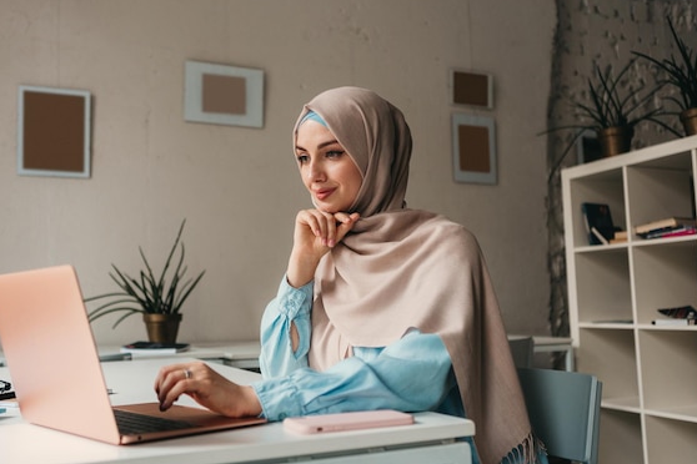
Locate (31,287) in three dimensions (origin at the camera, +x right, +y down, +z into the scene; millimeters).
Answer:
(-393, 69, 881)

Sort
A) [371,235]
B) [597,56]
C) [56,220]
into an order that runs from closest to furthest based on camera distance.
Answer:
1. [371,235]
2. [56,220]
3. [597,56]

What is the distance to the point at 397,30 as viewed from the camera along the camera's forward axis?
369 cm

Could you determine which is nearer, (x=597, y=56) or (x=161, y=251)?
(x=161, y=251)

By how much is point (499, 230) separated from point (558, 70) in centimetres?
104

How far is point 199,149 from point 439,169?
4.11 ft

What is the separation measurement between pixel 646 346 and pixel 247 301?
171 centimetres

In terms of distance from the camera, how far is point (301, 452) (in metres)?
0.84

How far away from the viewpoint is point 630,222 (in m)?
2.98

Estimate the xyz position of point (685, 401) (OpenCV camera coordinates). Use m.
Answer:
(1.40, 0.70, 2.98)

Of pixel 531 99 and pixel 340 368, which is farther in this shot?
pixel 531 99

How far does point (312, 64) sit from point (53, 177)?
1318 mm

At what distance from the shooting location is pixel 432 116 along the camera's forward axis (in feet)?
12.2

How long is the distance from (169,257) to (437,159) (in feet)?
4.86

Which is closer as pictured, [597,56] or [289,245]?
[289,245]

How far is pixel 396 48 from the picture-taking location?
367 centimetres

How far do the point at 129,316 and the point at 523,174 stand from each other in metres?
2.19

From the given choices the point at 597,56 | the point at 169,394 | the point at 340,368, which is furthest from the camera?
the point at 597,56

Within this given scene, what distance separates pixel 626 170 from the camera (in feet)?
9.91

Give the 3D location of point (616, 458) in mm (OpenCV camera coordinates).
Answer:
(1198, 1013, 3207)

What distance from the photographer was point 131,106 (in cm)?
310

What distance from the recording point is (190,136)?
3198mm

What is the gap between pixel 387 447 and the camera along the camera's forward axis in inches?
35.5
